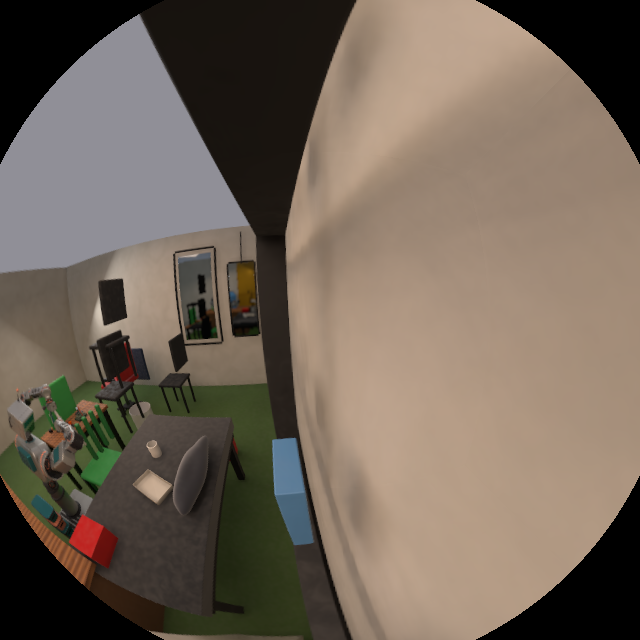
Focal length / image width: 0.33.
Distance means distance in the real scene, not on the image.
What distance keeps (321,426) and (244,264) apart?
332.2 cm

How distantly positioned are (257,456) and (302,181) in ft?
8.512

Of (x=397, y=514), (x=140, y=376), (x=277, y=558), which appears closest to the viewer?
(x=397, y=514)

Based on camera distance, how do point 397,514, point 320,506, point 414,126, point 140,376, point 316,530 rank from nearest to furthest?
point 414,126 → point 397,514 → point 316,530 → point 320,506 → point 140,376

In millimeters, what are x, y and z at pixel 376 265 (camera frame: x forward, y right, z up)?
(158, 43, 42)

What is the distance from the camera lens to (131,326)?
307.9cm

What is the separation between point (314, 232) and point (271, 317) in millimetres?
190

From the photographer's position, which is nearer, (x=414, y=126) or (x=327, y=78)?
(x=414, y=126)

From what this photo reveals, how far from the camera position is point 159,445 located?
113.8 cm

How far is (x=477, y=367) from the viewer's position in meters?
0.069

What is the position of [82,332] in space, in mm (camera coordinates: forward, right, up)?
(2753, -5529, -291)

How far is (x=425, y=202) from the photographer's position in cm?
9.0

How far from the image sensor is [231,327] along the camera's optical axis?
351.4 cm

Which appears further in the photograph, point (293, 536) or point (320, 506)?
point (320, 506)

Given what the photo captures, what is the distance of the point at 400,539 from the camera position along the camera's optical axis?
0.344 ft

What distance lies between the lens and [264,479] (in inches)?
68.41

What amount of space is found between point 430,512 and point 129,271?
4748mm

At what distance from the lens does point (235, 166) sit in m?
0.095

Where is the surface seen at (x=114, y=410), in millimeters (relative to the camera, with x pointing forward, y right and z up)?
(2307, -3658, -1611)

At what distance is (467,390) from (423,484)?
2.99 inches

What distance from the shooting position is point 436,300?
9.5 cm

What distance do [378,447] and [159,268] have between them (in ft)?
13.855

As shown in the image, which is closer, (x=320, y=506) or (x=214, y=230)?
(x=320, y=506)
